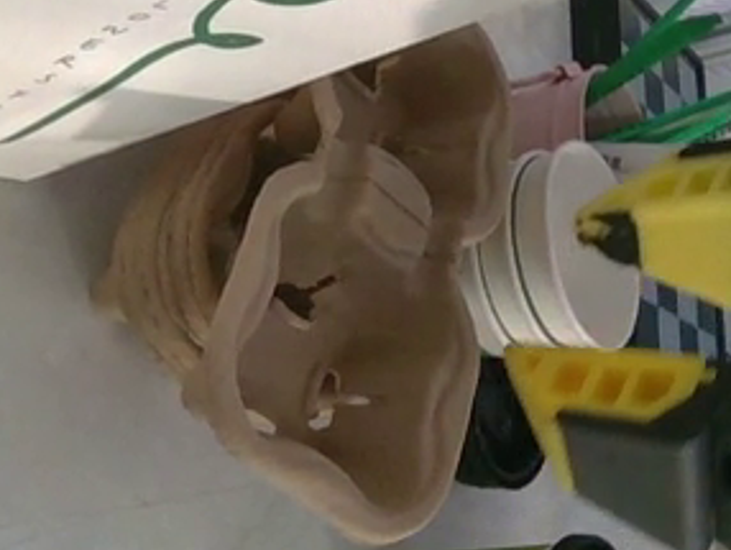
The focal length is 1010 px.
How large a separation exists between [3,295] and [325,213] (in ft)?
0.41

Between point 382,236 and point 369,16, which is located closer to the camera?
point 369,16

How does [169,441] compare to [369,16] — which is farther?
[169,441]

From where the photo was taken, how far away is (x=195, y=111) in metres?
0.30

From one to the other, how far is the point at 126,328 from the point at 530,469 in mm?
259

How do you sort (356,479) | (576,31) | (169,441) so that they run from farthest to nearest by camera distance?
(576,31) → (169,441) → (356,479)

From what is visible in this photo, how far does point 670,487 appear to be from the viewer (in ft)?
0.80

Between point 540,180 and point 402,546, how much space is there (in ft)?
0.74

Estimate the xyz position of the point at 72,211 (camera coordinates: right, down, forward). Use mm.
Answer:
(-114, -25, 384)

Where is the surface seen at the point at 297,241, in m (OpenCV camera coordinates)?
(-0.023, -0.011, 0.331)

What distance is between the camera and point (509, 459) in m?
0.56

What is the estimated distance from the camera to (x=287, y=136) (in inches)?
13.83

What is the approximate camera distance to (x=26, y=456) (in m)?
0.35

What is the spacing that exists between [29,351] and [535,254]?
7.64 inches

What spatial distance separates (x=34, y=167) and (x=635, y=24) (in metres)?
0.59

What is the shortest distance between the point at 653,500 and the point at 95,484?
0.21 meters

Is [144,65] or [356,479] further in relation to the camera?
[356,479]

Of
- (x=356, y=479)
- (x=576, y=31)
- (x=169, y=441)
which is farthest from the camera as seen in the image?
(x=576, y=31)

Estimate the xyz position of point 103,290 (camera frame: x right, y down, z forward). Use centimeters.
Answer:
(-10.0, 0.6, 37.9)

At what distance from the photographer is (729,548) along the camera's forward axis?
26.1 centimetres

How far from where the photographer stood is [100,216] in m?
0.40

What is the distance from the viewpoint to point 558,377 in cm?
26.7

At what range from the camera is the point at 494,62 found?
0.40 meters
